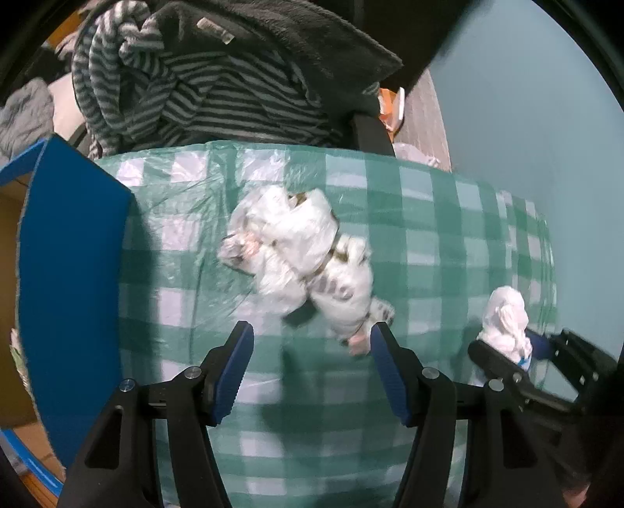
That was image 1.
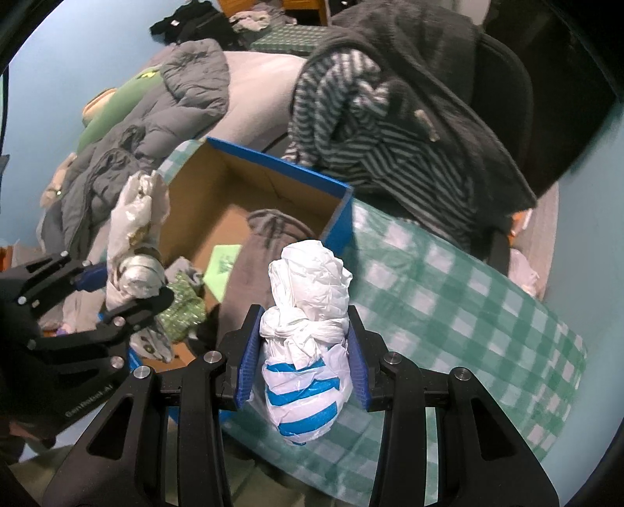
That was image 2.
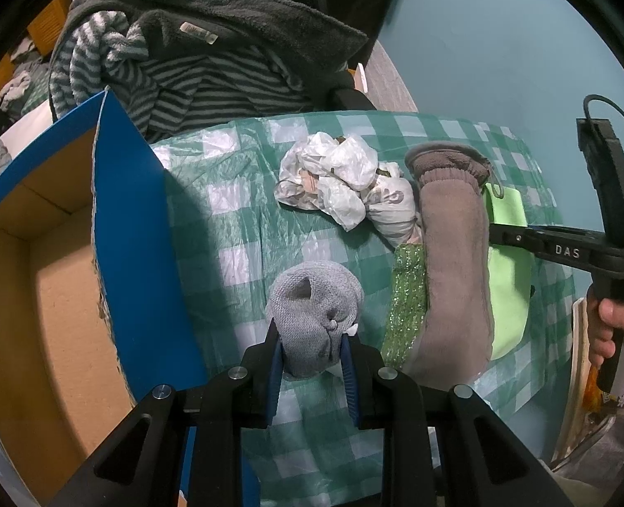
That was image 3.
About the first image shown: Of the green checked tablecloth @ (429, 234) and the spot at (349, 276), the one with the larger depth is the green checked tablecloth @ (429, 234).
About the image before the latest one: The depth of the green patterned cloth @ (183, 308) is 0.30 m.
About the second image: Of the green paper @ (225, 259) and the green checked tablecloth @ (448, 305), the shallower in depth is the green checked tablecloth.
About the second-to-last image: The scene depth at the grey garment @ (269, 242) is 0.28 m.
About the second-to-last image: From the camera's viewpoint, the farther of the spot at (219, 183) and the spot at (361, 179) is the spot at (361, 179).
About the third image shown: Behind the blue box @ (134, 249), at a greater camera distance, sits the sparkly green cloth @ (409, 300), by 0.07 m.
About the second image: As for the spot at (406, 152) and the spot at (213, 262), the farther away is the spot at (406, 152).
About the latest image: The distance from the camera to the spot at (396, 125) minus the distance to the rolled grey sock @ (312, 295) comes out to 0.15 m.
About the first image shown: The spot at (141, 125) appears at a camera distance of 0.28 m.
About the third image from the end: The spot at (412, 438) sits 0.17 m from the camera.
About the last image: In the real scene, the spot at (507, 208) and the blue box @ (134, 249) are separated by 0.28 m, point to point.
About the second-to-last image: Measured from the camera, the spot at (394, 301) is 0.28 m away.
